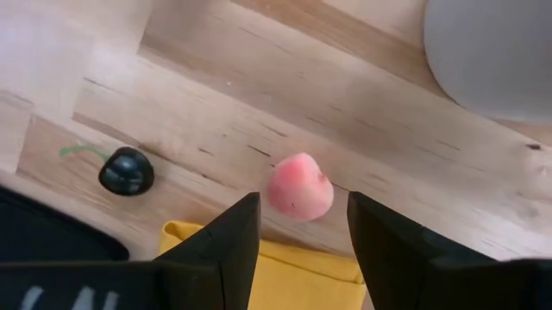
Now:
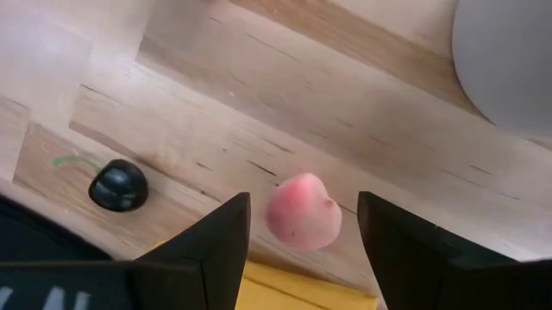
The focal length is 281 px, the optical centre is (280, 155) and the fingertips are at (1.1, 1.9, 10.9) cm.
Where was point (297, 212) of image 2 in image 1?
[294, 187]
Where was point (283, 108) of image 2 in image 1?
[279, 95]
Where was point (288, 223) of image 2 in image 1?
[287, 198]
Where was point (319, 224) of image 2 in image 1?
[315, 197]
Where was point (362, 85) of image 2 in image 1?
[349, 74]
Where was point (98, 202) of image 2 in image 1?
[108, 187]
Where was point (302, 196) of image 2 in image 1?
[298, 174]
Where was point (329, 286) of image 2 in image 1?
[323, 256]
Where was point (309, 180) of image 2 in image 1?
[304, 160]
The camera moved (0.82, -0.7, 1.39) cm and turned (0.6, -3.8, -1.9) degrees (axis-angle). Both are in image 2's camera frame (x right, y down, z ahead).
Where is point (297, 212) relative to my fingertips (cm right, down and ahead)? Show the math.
In image 1: (294, 187)
Lens distortion: small
With the camera's turn undone = (294, 187) rotated by (-0.6, 3.8, 1.9) degrees = (312, 191)
Disparity in y = 191 - 212 = -21 px
Pixels from centre = 191 - 155 = 36 px
Depth = (focal length * move down - pixels from centre * move ahead) / disparity = (281 * (-0.7) - 36 * 1.39) / (-21) = (-196.7 - 50.04) / (-21) = -246.74 / (-21) = 11.7 cm
Right of the camera = (x - centre x) * depth / focal length = (297 - 280) * 11.7 / 281 = 0.7 cm
Down from the camera = (y - centre y) * depth / focal length = (212 - 155) * 11.7 / 281 = 2.4 cm
Offset = (right, down, depth) - fingertips = (0.7, 2.4, 11.7) - (1.1, 1.9, 10.9) = (-0.4, 0.5, 0.8) cm
Would closing now pinch that exact spot? maybe
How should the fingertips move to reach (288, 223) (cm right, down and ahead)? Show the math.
In image 1: (287, 198)
Lens distortion: small
With the camera's turn undone = (287, 198) rotated by (-0.6, 3.8, 1.9) degrees = (304, 202)
Disparity in y = 202 - 223 = -21 px
Pixels from centre = 202 - 155 = 47 px
Depth = (focal length * move down - pixels from centre * move ahead) / disparity = (281 * (-0.7) - 47 * 1.39) / (-21) = (-196.7 - 65.33) / (-21) = -262.03 / (-21) = 12.5 cm
Right of the camera = (x - centre x) * depth / focal length = (288 - 280) * 12.5 / 281 = 0.4 cm
Down from the camera = (y - centre y) * depth / focal length = (223 - 155) * 12.5 / 281 = 3.0 cm
Offset = (right, down, depth) - fingertips = (0.4, 3.0, 12.5) - (1.1, 1.9, 10.9) = (-0.7, 1.1, 1.6) cm
Would closing now pinch that exact spot? maybe
